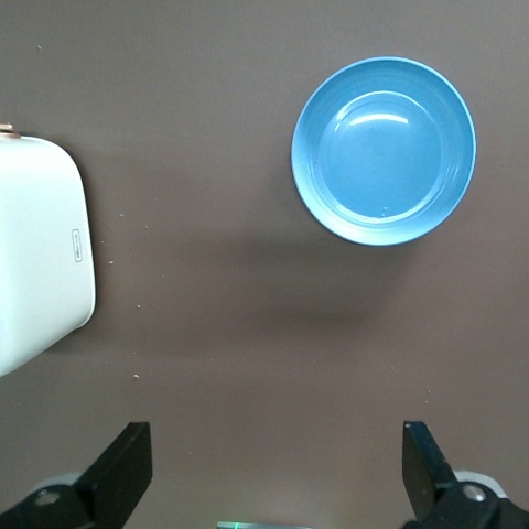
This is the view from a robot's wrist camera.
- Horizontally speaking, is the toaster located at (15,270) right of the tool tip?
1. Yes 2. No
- 2
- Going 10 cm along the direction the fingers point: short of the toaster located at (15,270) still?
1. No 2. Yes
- 2
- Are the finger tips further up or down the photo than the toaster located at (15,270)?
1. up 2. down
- 2
